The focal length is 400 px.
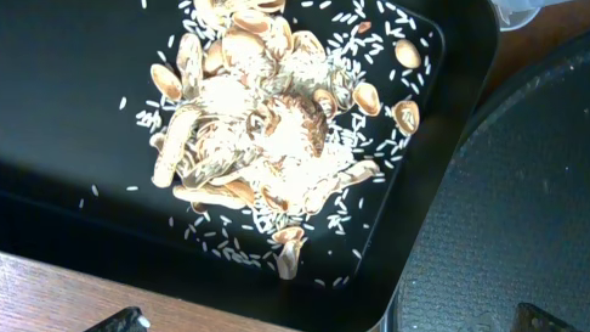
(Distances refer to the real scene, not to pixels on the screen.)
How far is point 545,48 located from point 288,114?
0.160m

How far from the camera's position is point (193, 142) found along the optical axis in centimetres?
21.8

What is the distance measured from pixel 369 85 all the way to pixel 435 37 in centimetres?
4.7

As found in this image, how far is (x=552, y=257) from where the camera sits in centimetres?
24.2

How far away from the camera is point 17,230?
20.4cm

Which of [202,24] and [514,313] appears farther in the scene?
[514,313]

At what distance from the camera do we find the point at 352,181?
224 millimetres

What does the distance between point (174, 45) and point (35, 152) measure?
9.3cm

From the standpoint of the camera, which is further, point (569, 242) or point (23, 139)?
point (569, 242)

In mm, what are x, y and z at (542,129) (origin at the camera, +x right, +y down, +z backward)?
(151, -23, -228)

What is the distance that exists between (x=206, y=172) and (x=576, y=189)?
0.228 meters

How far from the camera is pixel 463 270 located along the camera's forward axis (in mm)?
242

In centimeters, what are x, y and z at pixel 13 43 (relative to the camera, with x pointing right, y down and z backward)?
(-13.9, -6.0, -21.2)

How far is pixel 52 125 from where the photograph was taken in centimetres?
21.9

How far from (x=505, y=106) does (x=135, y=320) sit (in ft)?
0.723

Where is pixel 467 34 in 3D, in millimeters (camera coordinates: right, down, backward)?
(88, -67, -197)

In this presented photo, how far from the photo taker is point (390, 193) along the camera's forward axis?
0.755ft

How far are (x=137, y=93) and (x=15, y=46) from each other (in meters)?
0.061

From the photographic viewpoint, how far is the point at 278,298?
221 mm

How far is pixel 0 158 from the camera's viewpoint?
0.726ft
